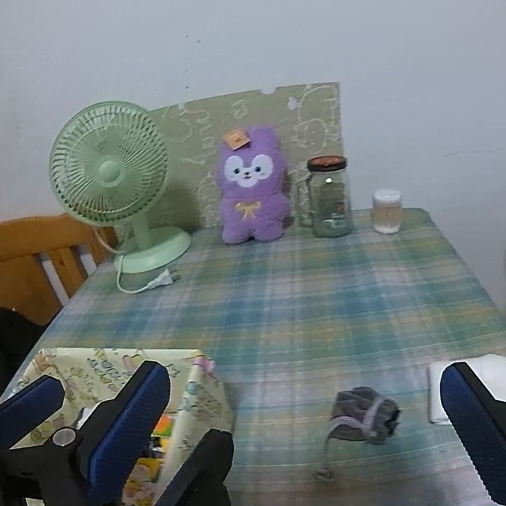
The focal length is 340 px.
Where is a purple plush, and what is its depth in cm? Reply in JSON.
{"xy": [250, 175], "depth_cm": 60.9}
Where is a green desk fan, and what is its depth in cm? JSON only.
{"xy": [109, 158], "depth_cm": 45.8}
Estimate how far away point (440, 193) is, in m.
0.72
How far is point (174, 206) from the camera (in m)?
0.72
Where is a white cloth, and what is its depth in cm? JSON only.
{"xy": [494, 371], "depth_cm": 28.8}
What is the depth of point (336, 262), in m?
0.56
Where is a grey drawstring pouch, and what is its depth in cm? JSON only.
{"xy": [366, 416], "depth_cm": 26.6}
